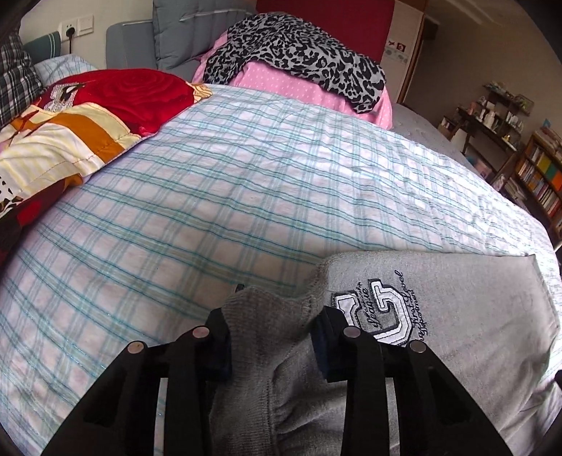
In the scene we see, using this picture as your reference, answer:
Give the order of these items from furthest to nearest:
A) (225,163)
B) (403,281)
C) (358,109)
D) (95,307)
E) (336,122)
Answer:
(358,109)
(336,122)
(225,163)
(403,281)
(95,307)

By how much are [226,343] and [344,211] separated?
193 mm

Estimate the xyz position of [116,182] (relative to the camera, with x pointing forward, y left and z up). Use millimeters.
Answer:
(184, 173, 50)

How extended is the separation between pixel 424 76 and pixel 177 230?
5.383 m

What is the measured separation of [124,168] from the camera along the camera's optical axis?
0.199m

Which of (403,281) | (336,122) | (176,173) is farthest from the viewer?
(336,122)

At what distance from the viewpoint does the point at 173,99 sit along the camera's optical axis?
0.914 feet

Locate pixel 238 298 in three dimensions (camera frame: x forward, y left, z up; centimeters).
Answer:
(9.4, 1.9, -3.1)

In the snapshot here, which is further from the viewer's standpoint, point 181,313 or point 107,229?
point 107,229

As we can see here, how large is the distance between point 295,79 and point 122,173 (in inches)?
25.71

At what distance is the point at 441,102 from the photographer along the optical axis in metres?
2.720

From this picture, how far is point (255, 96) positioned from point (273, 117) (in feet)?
0.284

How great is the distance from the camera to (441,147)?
123.2 cm

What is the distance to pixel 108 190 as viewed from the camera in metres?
0.174

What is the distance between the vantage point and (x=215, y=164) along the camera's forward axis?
0.236 meters

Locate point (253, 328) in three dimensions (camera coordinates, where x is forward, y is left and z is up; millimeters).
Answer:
(90, 12, -44)

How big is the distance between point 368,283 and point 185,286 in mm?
136

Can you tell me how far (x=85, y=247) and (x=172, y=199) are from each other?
93 mm

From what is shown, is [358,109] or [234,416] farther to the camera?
[358,109]

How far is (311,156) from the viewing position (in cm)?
29.1

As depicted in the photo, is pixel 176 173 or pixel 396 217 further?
pixel 396 217

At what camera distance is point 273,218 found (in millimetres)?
201

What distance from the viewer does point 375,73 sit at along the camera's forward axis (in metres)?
0.593
